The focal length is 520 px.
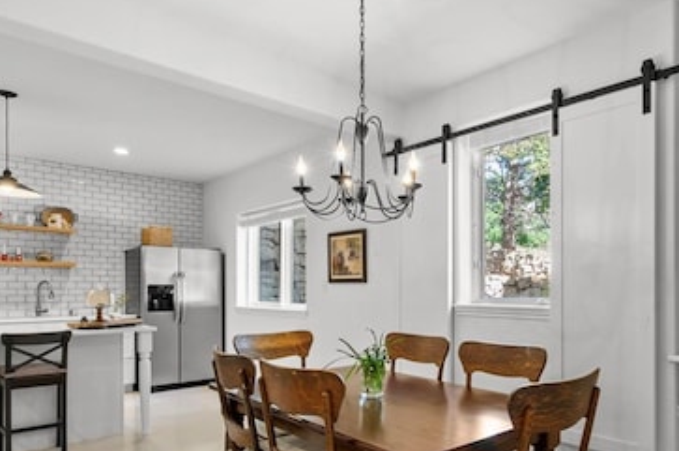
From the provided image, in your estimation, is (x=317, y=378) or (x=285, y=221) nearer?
(x=317, y=378)

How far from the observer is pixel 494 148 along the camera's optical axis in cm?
368

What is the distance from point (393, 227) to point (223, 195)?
362 cm

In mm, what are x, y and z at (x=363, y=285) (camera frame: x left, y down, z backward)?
(-233, 524, -4521)

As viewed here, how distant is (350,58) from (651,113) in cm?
193

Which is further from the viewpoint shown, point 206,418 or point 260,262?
point 260,262

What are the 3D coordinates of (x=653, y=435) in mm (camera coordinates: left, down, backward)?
(-1640, 1095, -2401)

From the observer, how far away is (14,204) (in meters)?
6.68

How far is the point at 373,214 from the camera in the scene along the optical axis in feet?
14.7

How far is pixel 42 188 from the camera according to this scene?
6.79 m

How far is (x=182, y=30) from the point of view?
3318 millimetres

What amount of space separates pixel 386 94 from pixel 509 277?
5.63ft

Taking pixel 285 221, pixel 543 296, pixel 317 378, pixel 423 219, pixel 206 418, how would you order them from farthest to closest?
pixel 285 221 > pixel 206 418 > pixel 423 219 > pixel 543 296 > pixel 317 378

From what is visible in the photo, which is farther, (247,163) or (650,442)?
(247,163)

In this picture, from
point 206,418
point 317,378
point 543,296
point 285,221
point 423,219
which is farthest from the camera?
point 285,221

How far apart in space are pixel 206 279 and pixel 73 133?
2.17 metres

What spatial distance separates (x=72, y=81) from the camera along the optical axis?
429cm

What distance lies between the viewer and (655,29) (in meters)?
2.64

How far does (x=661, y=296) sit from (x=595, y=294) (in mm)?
364

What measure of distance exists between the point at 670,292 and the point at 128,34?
3.14 m

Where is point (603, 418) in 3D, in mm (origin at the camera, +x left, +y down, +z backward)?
(-1488, 1089, -2659)

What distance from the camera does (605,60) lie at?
2879mm

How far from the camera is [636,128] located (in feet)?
8.72
